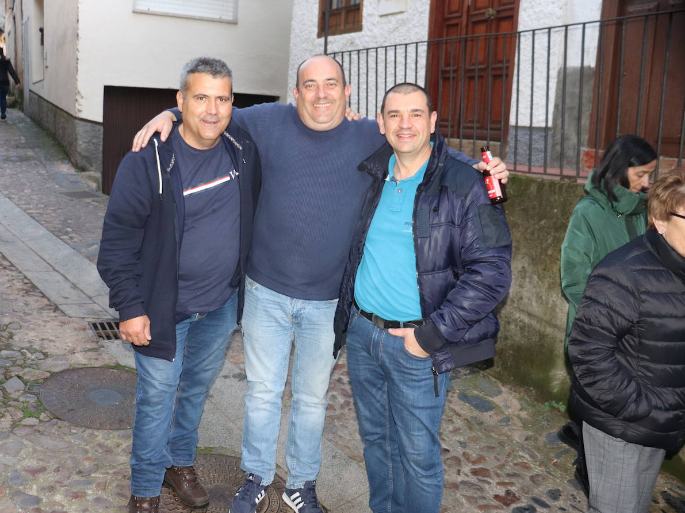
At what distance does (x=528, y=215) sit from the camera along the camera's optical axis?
5.18 meters

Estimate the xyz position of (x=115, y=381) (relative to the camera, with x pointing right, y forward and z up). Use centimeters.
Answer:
(-154, 448, -85)

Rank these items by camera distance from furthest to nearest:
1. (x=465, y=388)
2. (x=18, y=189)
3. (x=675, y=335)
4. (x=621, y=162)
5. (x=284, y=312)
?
1. (x=18, y=189)
2. (x=465, y=388)
3. (x=621, y=162)
4. (x=284, y=312)
5. (x=675, y=335)

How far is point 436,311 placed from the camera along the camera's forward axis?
2.57 m

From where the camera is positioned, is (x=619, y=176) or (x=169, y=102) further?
(x=169, y=102)

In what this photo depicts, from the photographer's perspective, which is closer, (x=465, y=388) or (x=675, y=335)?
(x=675, y=335)

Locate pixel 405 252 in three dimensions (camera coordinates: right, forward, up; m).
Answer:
(0.25, 2.70, 0.02)

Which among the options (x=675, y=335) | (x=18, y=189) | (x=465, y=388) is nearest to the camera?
(x=675, y=335)

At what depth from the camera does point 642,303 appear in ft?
8.35

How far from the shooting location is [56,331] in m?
5.16

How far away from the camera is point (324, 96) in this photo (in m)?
3.02

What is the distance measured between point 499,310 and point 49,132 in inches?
490

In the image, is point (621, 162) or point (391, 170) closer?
point (391, 170)

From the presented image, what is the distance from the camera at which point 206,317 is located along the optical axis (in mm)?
3141

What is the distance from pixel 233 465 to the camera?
3668mm

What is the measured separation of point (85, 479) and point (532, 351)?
131 inches

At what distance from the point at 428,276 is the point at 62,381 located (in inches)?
114

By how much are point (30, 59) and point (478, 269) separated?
18.5 m

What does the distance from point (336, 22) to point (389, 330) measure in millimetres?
8060

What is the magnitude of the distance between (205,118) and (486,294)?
1377 millimetres

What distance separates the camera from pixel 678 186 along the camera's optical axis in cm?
265

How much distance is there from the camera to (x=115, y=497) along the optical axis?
3.26 metres

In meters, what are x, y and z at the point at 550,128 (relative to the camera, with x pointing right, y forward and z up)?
(2.08, 6.74, 1.28)
